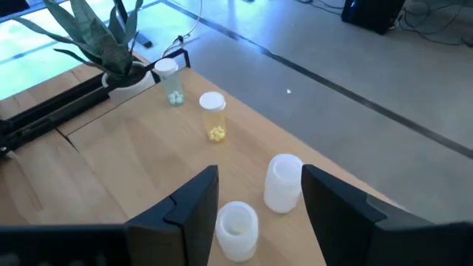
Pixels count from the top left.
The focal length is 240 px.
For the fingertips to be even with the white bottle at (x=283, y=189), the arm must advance 75 mm.
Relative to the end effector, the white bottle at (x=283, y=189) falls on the right.
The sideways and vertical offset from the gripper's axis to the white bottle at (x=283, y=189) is 24 mm to the right and 59 mm down.
